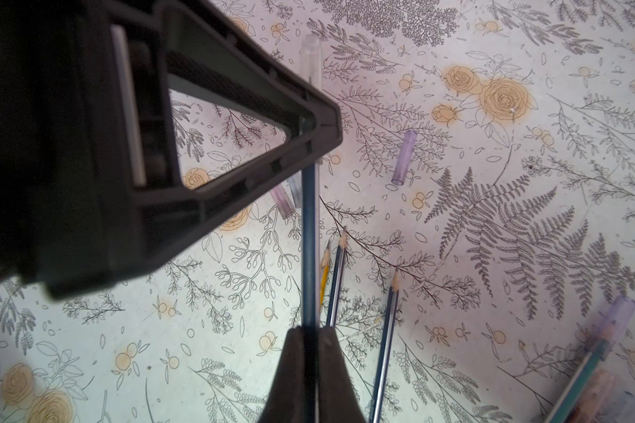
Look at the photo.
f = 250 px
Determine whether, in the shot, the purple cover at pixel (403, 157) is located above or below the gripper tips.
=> above
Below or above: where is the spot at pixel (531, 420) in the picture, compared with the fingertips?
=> below
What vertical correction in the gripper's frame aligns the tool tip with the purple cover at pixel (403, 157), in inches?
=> up by 1.0
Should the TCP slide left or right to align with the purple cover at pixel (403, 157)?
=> right
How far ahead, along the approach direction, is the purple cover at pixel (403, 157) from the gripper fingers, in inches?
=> 5.7
